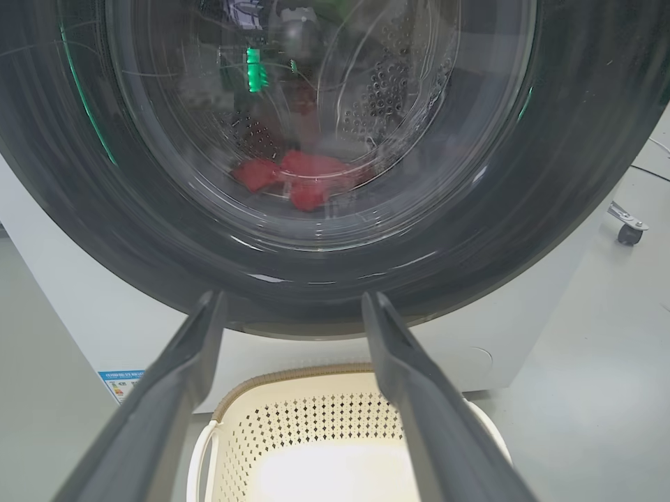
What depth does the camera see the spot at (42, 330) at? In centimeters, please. ~50.2 centimeters
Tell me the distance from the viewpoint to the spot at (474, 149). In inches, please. ~12.3 inches
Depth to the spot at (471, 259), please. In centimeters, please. ~32.7 centimeters
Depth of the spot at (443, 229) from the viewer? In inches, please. ~13.1 inches
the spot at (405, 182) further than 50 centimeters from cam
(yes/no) No
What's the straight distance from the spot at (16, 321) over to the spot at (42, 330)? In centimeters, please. ~5.0 centimeters
